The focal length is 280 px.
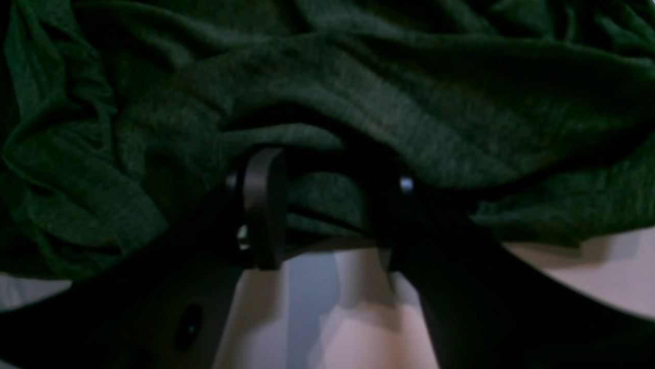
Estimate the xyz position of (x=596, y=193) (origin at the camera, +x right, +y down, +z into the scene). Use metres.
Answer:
(0.089, 0.003, 0.092)

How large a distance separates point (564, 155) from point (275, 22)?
4.68 inches

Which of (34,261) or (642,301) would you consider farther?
(34,261)

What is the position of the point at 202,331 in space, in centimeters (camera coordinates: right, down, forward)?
(-3.3, 3.8, 7.3)

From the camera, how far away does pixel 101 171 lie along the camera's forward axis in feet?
0.383

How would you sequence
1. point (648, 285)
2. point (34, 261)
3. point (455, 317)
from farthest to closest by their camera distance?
point (34, 261), point (648, 285), point (455, 317)

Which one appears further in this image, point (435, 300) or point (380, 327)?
point (380, 327)

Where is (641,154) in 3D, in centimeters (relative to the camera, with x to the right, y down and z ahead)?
(10.1, -1.0, 8.8)

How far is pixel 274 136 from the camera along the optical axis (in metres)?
0.104

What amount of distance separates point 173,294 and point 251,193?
0.032 metres

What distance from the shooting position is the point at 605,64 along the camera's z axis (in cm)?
8.5

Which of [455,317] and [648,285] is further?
[648,285]

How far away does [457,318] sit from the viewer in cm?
6.3

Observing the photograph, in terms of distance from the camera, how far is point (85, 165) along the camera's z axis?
0.384ft

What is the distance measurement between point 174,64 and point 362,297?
0.125 metres

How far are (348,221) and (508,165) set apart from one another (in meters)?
0.060

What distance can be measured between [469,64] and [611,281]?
0.091m

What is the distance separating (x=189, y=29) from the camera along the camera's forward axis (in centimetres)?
11.4

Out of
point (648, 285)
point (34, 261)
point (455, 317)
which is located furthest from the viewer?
point (34, 261)

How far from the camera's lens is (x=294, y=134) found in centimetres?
10.3

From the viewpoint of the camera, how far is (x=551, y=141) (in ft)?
0.312

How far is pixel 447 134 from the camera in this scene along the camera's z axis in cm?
10.1

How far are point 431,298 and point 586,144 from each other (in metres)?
0.075
